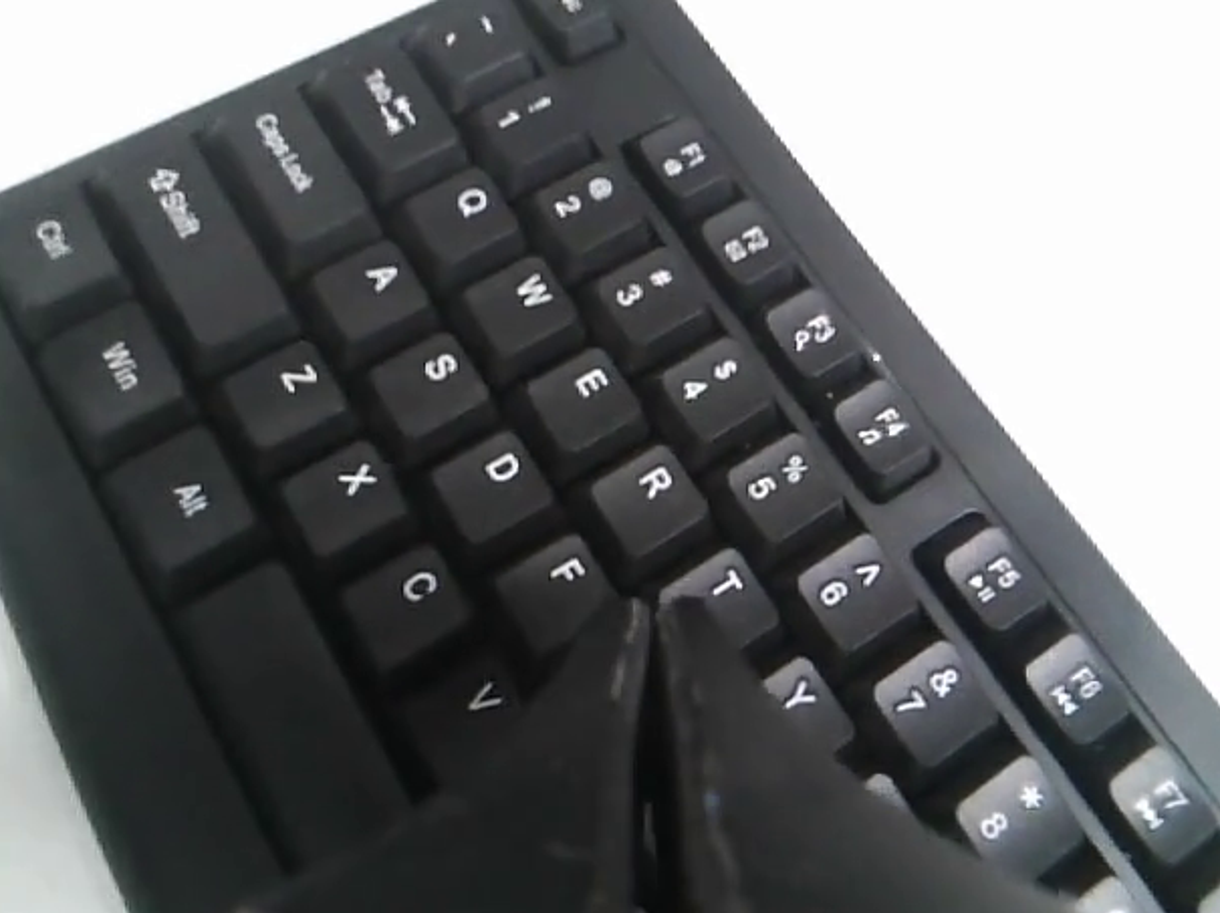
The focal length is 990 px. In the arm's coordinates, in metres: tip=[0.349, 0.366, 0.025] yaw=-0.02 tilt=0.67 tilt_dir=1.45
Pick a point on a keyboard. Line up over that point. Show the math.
Keyboard: at (462, 412)
Going straight down, the gripper lands at: (633, 728)
Error right in the image ≈ -0.027 m
Error up in the image ≈ 0.046 m
Image right, in the arm's axes = (cos(yaw), sin(yaw)) = (cos(-0.02), sin(-0.02)) = (1.000, -0.020)
Image up, in the arm's axes = (-sin(yaw), cos(yaw)) = (0.020, 1.000)
Move = error right × image right + error up × image up = -0.027 × (1.000, -0.020) + 0.046 × (0.020, 1.000) = (-0.026, 0.047) m
Target = tip + move = (0.349, 0.366) + (-0.026, 0.047) = (0.323, 0.413) m
Length of the move = √((-0.026)² + 0.047²) = 0.054 m
Already lined up (within 0.02 m)? 0.054 ≥ 0.02, so no
